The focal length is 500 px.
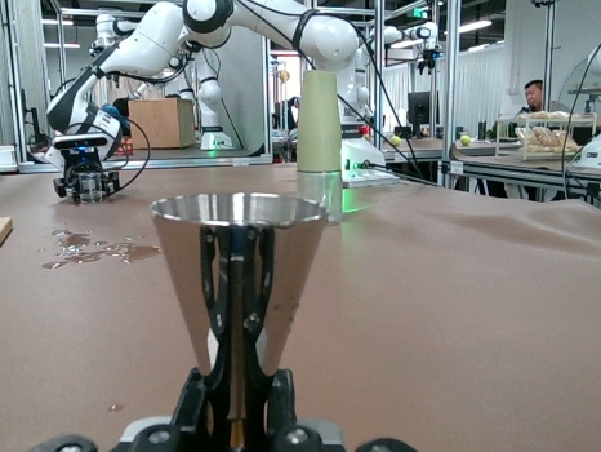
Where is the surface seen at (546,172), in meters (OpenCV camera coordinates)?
(0.791, -0.174, 1.649)

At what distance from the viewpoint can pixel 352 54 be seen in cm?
109.7

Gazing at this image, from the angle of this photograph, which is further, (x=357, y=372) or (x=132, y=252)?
(x=132, y=252)

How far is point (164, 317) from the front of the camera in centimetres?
41.2

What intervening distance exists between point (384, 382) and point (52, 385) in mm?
204

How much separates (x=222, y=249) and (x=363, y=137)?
3.927ft

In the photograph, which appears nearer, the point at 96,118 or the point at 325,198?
the point at 325,198

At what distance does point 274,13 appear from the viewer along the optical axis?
3.431 feet

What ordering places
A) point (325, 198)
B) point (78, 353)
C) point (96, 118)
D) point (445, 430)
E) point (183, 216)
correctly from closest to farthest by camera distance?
1. point (183, 216)
2. point (445, 430)
3. point (78, 353)
4. point (325, 198)
5. point (96, 118)

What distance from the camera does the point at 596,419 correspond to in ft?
0.90

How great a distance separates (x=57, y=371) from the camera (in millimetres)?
318

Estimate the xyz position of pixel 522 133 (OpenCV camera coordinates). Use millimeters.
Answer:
(889, -371, 2037)

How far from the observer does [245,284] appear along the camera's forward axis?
0.12 metres

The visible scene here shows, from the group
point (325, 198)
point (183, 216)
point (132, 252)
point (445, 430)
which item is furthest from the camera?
point (325, 198)

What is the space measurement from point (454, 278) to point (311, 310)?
172 mm

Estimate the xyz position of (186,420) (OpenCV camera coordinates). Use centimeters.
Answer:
(-3.0, 5.0, 12.9)

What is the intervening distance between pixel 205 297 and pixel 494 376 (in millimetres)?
257

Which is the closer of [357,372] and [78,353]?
[357,372]

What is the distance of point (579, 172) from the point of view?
1.54 meters

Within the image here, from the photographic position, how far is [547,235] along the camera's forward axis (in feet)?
2.19

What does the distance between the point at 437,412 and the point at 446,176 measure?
197.8cm

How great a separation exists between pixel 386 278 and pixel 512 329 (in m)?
0.15

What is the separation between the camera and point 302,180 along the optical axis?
2.598ft
